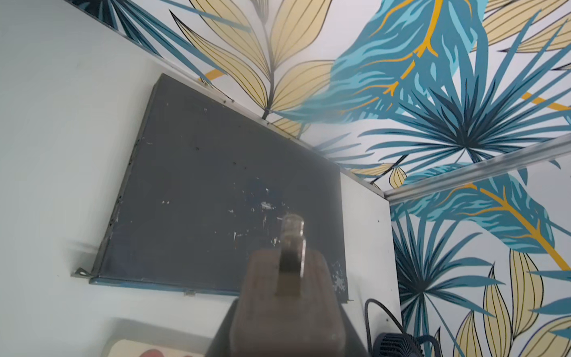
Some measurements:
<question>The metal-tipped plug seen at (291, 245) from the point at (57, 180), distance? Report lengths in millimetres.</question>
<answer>~379 mm</answer>
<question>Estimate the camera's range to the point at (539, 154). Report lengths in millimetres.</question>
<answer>~654 mm</answer>
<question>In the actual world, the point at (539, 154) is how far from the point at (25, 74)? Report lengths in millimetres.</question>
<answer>~1003 mm</answer>
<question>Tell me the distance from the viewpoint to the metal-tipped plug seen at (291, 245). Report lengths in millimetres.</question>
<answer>~82 mm</answer>
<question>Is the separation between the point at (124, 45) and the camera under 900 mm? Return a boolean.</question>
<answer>true</answer>
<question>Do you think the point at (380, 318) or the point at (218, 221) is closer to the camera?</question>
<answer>the point at (218, 221)</answer>
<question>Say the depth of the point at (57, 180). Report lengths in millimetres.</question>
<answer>~332 mm</answer>
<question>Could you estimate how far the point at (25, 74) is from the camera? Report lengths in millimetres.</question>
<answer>~336 mm</answer>
